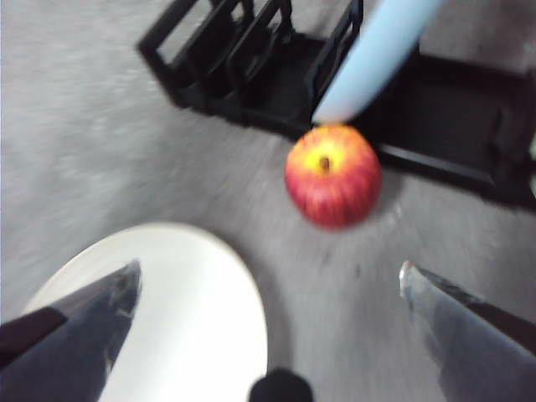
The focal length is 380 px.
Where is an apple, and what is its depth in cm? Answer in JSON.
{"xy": [332, 174], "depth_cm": 24.9}
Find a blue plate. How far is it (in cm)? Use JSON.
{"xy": [377, 50], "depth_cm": 19.0}
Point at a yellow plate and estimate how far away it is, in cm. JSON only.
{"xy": [158, 311], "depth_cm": 29.8}
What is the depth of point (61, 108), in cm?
43.6
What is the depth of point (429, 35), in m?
0.369
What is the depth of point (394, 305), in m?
0.263
